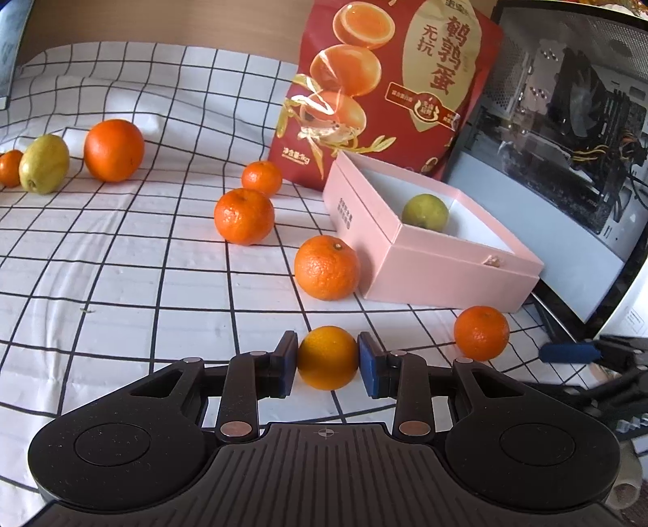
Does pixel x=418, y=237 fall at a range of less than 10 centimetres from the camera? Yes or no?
no
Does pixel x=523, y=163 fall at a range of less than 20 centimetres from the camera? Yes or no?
no
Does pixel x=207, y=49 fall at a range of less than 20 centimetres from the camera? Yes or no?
no
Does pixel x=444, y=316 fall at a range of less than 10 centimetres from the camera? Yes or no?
no
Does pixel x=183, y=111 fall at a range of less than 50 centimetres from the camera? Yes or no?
yes
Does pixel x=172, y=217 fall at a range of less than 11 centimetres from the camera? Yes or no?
no
